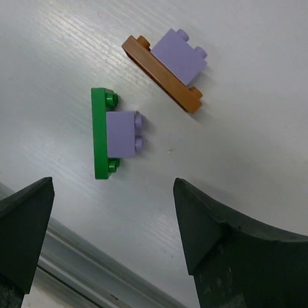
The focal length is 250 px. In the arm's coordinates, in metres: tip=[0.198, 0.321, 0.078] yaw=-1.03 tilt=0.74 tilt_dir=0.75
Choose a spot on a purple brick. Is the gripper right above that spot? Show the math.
Purple brick: pixel (179, 56)
Spot straight below the gripper: (129, 165)
Offset right in the image ≈ 0.037 m
Offset up in the image ≈ 0.077 m
Image right, in the arm's axes = (cos(yaw), sin(yaw)) = (cos(-1.03), sin(-1.03)) = (0.515, -0.857)
Image up, in the arm's axes = (-sin(yaw), cos(yaw)) = (0.857, 0.515)
Move = offset right × image right + offset up × image up = 0.037 × (0.515, -0.857) + 0.077 × (0.857, 0.515) = (0.085, 0.008) m
Goal = tip + move = (0.198, 0.321) + (0.085, 0.008) = (0.283, 0.329) m
Length of the move = √(0.085² + 0.008²) = 0.085 m
Lined up (within 0.02 m)? 0.085 ≥ 0.02, so no
